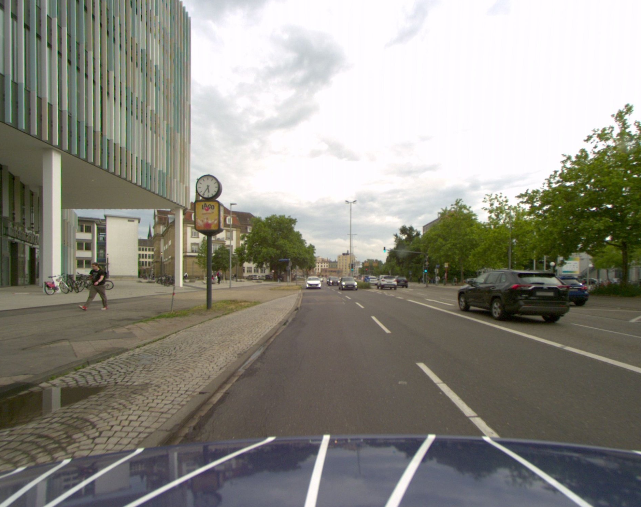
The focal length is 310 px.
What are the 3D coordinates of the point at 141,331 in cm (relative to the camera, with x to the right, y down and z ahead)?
(-495, 217, 854)

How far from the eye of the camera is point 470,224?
154ft

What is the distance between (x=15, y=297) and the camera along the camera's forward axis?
616 inches

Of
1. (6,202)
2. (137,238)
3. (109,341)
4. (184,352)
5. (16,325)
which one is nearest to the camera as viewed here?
(184,352)

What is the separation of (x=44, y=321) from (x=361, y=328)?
9513mm

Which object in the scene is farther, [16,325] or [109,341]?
[16,325]

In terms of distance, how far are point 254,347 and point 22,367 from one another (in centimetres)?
402

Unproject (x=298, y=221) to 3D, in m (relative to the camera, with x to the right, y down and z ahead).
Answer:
(-5.30, -7.44, 76.06)

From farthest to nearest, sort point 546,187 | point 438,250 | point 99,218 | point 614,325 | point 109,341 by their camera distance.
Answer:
point 99,218
point 438,250
point 546,187
point 614,325
point 109,341

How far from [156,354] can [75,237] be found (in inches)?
2025

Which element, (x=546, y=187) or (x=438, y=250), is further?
(x=438, y=250)

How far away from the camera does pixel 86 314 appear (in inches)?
435

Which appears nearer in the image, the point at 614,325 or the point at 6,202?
the point at 614,325

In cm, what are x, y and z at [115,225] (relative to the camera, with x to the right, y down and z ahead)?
(-4039, -522, 6282)

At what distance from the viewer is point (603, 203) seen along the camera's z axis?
19503 mm

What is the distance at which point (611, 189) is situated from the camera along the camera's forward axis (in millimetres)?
18574

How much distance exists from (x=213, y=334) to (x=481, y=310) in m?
9.00

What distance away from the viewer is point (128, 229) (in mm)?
63937

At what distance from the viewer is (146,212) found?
3396cm

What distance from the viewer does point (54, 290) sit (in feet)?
53.4

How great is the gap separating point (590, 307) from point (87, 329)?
22.9m

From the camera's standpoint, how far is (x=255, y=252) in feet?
232

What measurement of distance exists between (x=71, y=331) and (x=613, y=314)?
2128cm
